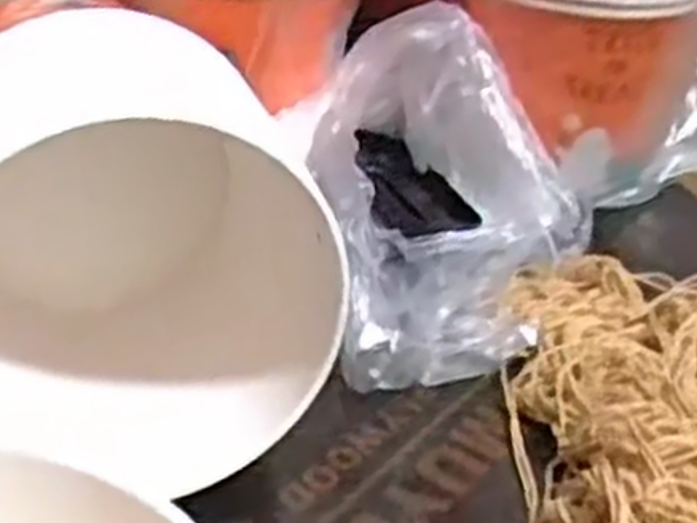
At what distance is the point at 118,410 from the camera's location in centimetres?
44.0

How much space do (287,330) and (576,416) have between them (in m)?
0.14

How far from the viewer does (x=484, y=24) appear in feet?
2.20

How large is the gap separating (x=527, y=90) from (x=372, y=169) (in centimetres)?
10.4

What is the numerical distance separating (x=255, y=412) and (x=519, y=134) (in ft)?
0.95

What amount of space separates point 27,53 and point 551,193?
0.32 metres

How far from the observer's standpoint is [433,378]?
54.7cm

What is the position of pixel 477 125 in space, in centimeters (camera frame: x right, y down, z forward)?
(7.6, -8.0, 68.0)

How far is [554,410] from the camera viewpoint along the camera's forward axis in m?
0.53

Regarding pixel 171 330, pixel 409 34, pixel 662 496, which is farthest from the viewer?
pixel 409 34

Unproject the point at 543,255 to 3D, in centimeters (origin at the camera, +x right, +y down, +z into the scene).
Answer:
(10.9, -0.3, 65.1)

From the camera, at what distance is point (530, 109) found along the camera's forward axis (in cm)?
69.3

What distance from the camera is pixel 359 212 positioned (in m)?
0.57

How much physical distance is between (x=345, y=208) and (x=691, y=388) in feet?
0.60

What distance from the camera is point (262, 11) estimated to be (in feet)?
2.07

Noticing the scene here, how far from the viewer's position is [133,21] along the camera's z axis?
1.671 ft

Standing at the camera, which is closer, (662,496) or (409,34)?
(662,496)

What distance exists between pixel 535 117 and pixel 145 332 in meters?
0.28

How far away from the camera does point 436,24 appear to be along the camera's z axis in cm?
65.4

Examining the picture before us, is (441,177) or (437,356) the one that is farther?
(441,177)

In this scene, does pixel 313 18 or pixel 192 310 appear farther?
pixel 313 18

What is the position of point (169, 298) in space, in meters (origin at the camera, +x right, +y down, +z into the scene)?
(-0.085, 0.018, 0.546)

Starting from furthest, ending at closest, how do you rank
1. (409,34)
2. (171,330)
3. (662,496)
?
(409,34), (171,330), (662,496)
